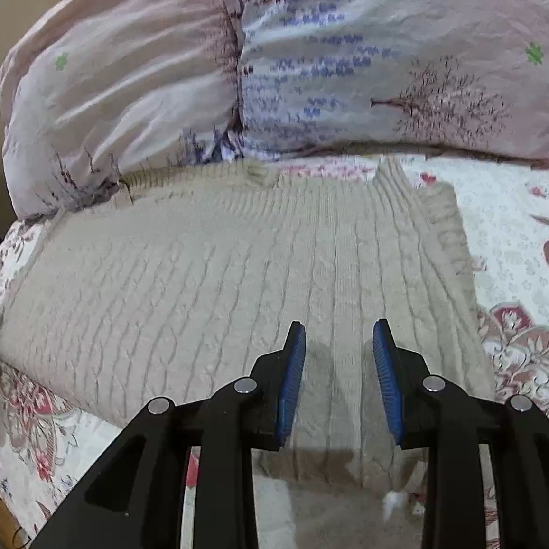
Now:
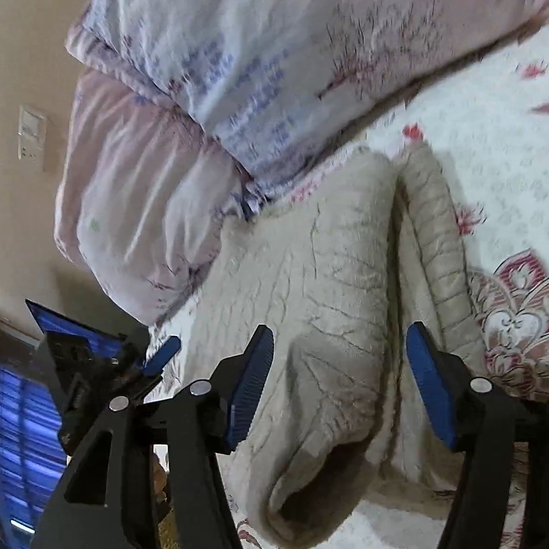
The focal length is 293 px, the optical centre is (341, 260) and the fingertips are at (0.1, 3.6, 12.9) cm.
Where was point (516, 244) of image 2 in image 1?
[508, 296]
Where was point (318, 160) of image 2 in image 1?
[318, 152]
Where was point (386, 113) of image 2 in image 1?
[404, 153]
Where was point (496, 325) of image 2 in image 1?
[489, 350]
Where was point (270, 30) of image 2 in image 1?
[393, 27]
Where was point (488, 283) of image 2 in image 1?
[484, 317]
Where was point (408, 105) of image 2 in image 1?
[428, 159]
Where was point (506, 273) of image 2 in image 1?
[499, 314]
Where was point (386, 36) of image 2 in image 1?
[459, 102]
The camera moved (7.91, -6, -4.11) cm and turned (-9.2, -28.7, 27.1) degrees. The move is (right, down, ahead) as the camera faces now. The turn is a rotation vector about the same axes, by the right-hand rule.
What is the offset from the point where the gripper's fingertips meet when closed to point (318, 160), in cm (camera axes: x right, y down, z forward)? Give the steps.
Match in image 1: (318, 152)
Lens distortion: small
Corrected for the turn = (318, 152) rotated by (9.2, 28.7, -27.1) degrees = (403, 78)
Parallax in x = 403 - 318 = 85 px
Pixels from centre = 403 - 341 = 62 px
Depth = (focal length * move right - pixels from centre * move ahead) / parallax = (293 * 7.91 - 62 * (-4.11)) / 85 = (2317.63 - (-254.82)) / 85 = 2572.45 / 85 = 30.3 cm
Right of the camera ≈ -2.6 cm
Down from the camera ≈ -10.9 cm
From the fingertips = (right, down, depth) - fingertips = (-2.6, -10.9, 30.3) - (0.1, 3.6, 12.9) = (-2.7, -14.5, 17.4) cm
Would closing now pinch that exact spot? no
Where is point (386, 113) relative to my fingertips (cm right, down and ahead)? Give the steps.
Match in image 1: (404, 153)
Lens distortion: significant, but it mostly cancels in the depth
Corrected for the turn = (404, 153) rotated by (9.2, 28.7, -27.1) degrees = (504, -2)
Parallax in x = 504 - 386 = 118 px
Pixels from centre = 504 - 341 = 163 px
Depth = (focal length * move right - pixels from centre * move ahead) / parallax = (293 * 7.91 - 163 * (-4.11)) / 118 = (2317.63 - (-669.93)) / 118 = 2987.56 / 118 = 25.3 cm
Right of the camera ≈ 4.2 cm
Down from the camera ≈ -14.1 cm
From the fingertips = (right, down, depth) - fingertips = (4.2, -14.1, 25.3) - (0.1, 3.6, 12.9) = (4.1, -17.7, 12.4) cm
Would closing now pinch that exact spot? no
